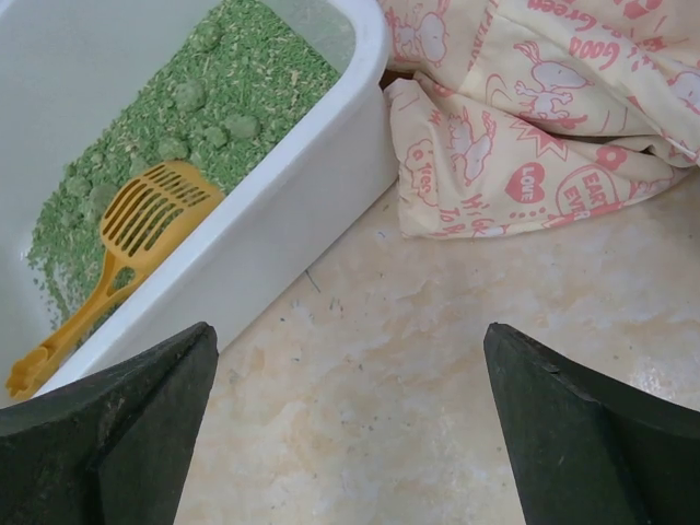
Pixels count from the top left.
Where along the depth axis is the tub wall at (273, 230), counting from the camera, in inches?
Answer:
11.1 inches.
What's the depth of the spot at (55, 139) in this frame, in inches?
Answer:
18.0 inches.
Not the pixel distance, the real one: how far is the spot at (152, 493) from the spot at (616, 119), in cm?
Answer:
27.9 centimetres.
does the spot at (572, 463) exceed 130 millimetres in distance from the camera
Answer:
No.
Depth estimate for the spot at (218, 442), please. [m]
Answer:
0.373 metres.
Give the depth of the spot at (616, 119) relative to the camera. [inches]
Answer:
10.2 inches.
